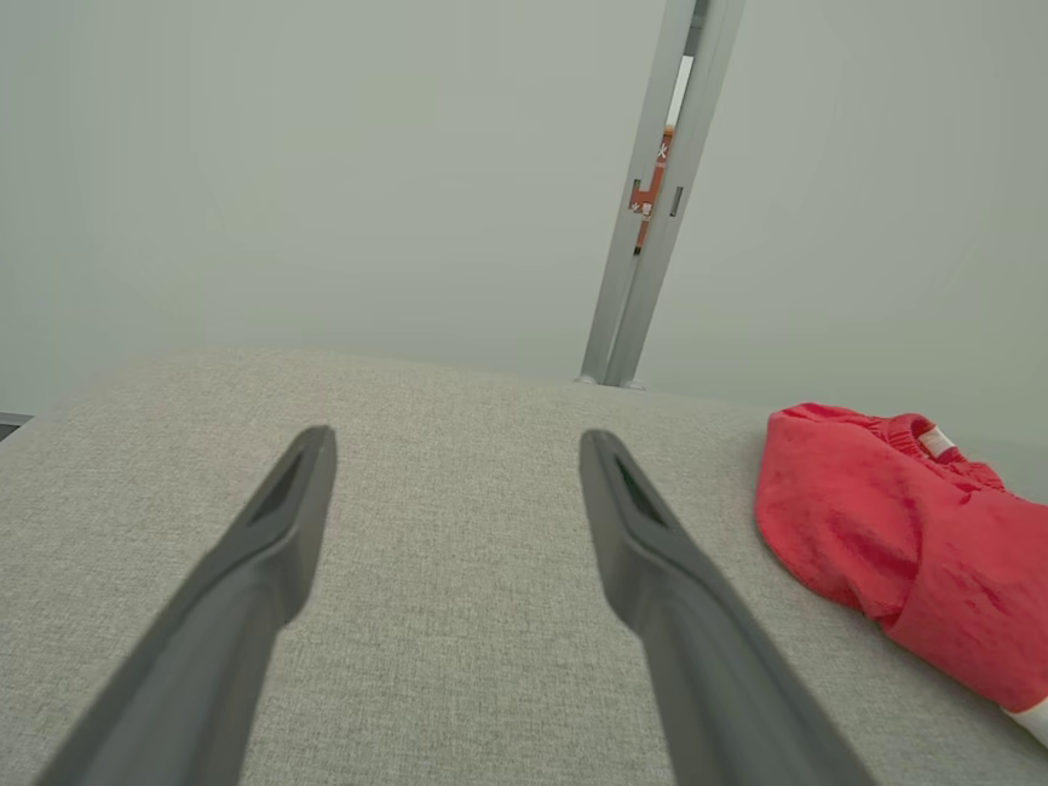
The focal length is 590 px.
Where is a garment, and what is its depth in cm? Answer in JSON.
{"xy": [1017, 591], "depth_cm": 22.6}
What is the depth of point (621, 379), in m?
0.822
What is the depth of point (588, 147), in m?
0.681
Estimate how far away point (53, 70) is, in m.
0.659
